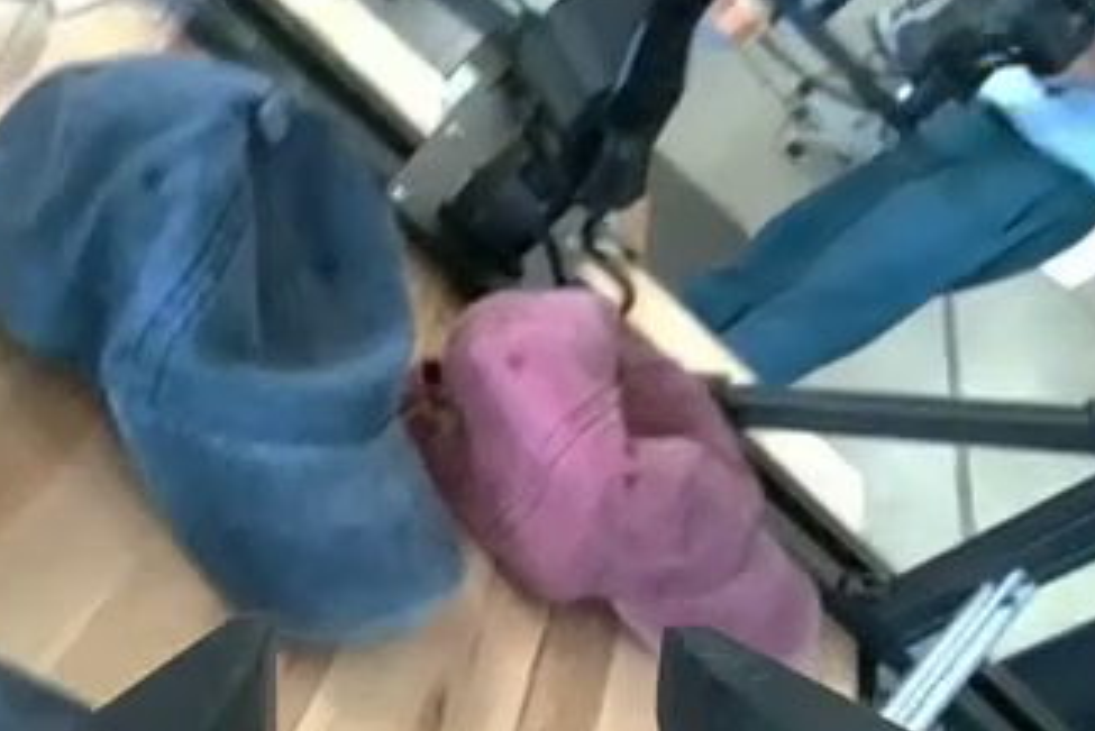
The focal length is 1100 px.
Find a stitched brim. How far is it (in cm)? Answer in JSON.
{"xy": [315, 530], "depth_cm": 43.6}
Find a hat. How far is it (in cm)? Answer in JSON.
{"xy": [173, 224], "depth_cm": 39.7}
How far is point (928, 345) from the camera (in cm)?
399.8
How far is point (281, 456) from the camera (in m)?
0.43
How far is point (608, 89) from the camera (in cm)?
55.5
